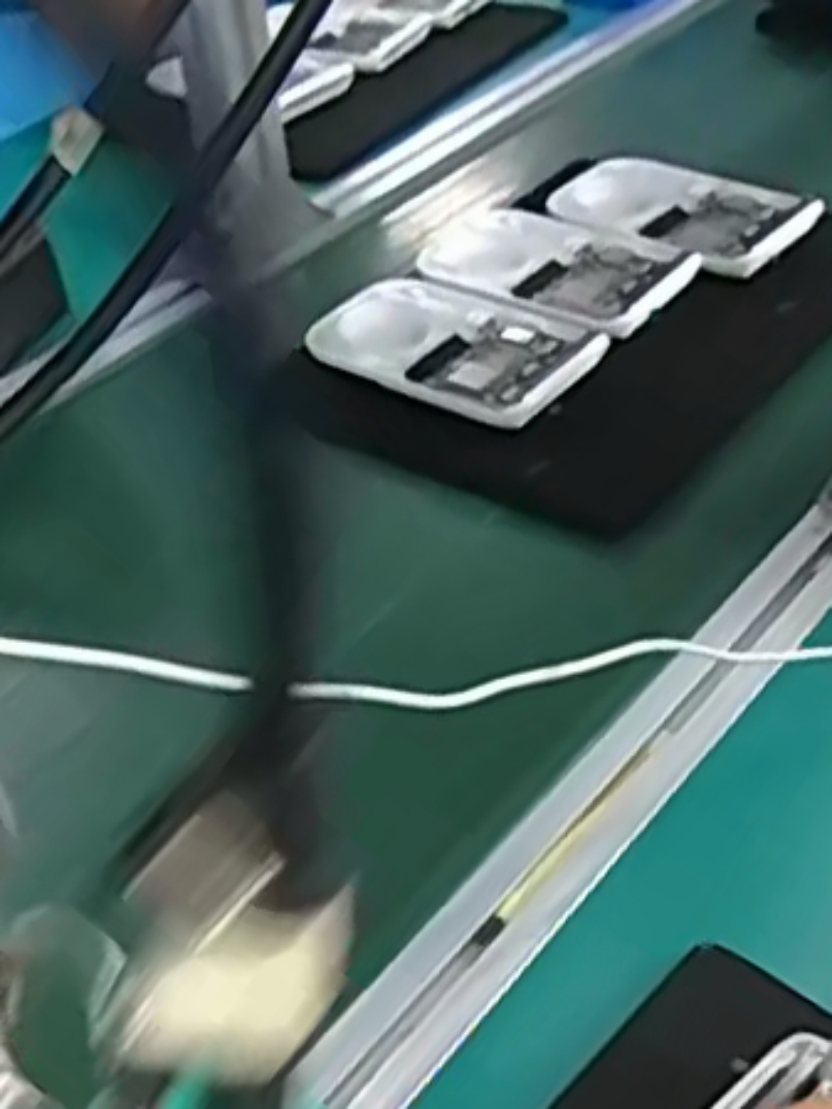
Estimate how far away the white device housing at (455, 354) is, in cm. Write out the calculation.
Edges: (320, 317), (569, 390)
Real size ~ 14.2 cm
Apparent size = sqrt((569 - 320)**2 + (390 - 317)**2) = 259 px
Focal length ~ 1400 px
Depth = focal length * real size / apparent size = 1400 * 14.2 / 259 = 76.8 cm
